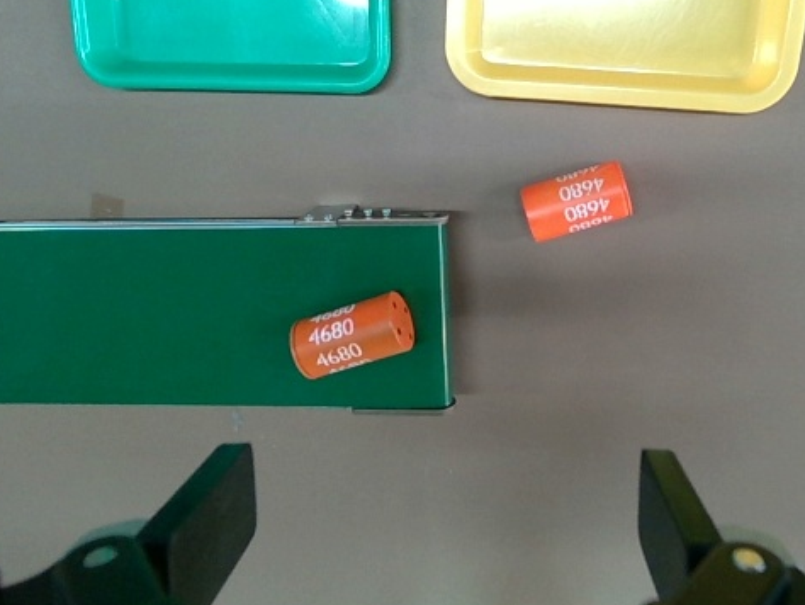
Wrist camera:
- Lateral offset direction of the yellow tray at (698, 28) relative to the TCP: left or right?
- Right.
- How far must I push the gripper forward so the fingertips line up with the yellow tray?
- 0.370 m.
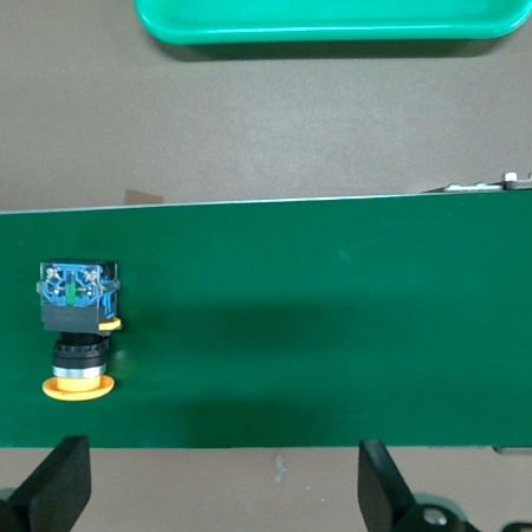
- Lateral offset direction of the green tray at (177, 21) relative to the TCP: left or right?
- Left.
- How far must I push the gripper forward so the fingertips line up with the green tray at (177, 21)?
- 0.166 m.
